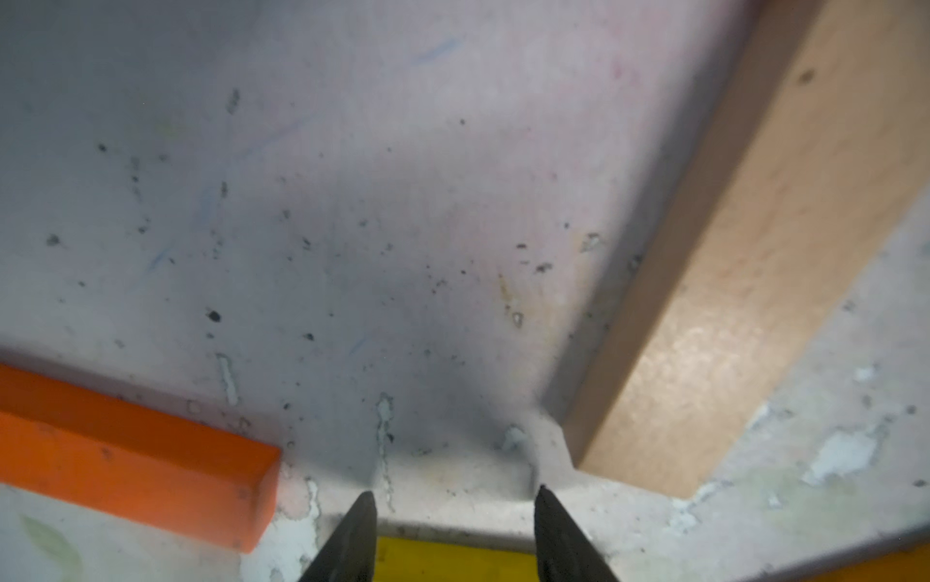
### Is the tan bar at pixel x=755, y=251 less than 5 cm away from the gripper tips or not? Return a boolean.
false

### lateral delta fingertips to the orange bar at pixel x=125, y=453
3 in to the left

